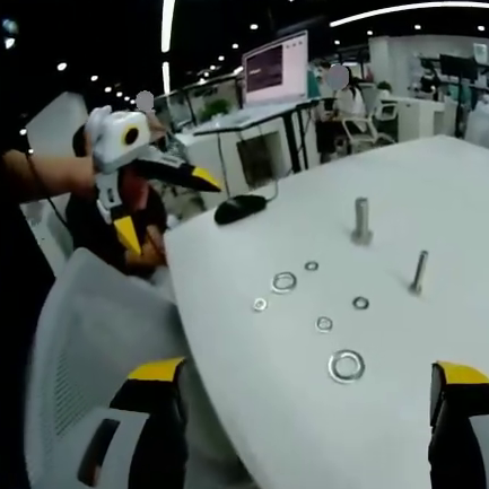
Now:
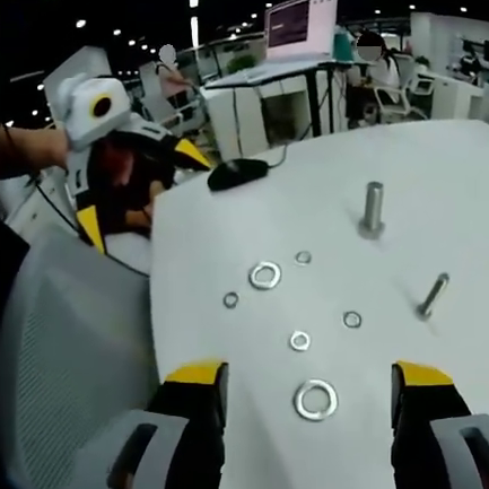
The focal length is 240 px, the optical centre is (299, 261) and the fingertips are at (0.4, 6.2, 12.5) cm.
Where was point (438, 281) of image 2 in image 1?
[420, 258]
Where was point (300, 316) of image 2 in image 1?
[319, 308]
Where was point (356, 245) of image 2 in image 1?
[352, 251]
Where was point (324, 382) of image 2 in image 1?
[350, 351]
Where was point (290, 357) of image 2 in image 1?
[319, 338]
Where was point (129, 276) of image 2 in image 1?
[156, 300]
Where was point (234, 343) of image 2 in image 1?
[268, 338]
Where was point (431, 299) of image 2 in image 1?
[419, 275]
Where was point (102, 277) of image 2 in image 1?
[131, 301]
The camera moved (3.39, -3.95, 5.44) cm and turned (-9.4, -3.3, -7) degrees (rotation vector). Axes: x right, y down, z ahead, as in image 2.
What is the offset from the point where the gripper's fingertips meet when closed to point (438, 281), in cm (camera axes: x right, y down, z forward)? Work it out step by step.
Match in image 1: (420, 258)
Lens distortion: large, but it has little effect on this depth
With the camera's turn undone = (420, 258) rotated by (9.4, 3.3, 7) degrees = (441, 234)
Disparity in y = 234 - 281 = -47 px
Pixels from centre = 234 - 261 = -27 px
Depth = (focal length * move down - pixels from centre * move ahead) / disparity = (240 * (-3.95) - (-27) * 5.44) / (-47) = (-948 - (-146.88)) / (-47) = -801.12 / (-47) = 17.0 cm
Right of the camera: about 11.3 cm
Down from the camera: about 1.7 cm
Offset = (right, down, depth) - fingertips = (11.3, 1.7, 17.0) - (0.4, 6.2, 12.5) = (10.9, -4.5, 4.5) cm
Between the fingers? no
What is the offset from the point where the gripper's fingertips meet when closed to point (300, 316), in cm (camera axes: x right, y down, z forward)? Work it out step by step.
Match in image 1: (319, 308)
Lens distortion: small
With the camera's turn undone = (319, 308) rotated by (9.4, 3.3, 7) degrees = (329, 271)
Disparity in y = 271 - 316 = -45 px
Pixels from centre = 271 - 261 = 10 px
Depth = (focal length * move down - pixels from centre * move ahead) / disparity = (240 * (-3.95) - 10 * 5.44) / (-45) = (-948 - 54.4) / (-45) = -1002.4 / (-45) = 22.3 cm
Right of the camera: about 0.2 cm
Down from the camera: about 5.3 cm
Offset = (right, down, depth) - fingertips = (0.2, 5.3, 22.3) - (0.4, 6.2, 12.5) = (-0.2, -0.9, 9.8) cm
Between the fingers? no
